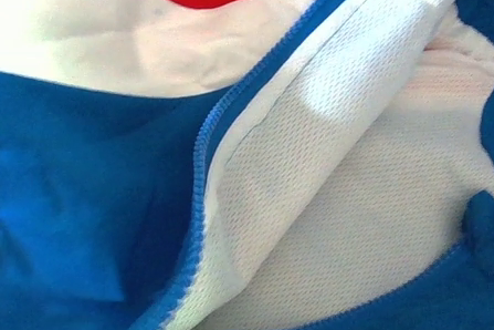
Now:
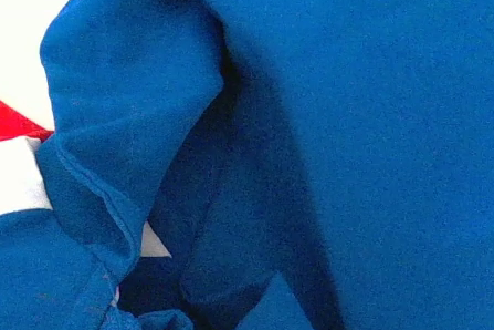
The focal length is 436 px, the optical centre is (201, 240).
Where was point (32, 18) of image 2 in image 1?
out of view
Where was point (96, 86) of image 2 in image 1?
out of view
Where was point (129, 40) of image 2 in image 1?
out of view
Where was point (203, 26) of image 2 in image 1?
out of view
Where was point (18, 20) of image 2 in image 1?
out of view
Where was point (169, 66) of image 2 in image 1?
out of view
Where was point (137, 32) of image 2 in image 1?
out of view
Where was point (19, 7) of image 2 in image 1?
out of view
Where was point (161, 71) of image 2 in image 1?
out of view
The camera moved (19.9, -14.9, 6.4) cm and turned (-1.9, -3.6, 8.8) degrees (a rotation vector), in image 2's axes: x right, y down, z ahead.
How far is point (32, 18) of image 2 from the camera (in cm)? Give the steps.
Match in image 1: out of view, so can't triangulate
Depth: about 17.4 cm
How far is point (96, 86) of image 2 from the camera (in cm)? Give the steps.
Match in image 1: out of view, so can't triangulate
Depth: about 12.0 cm
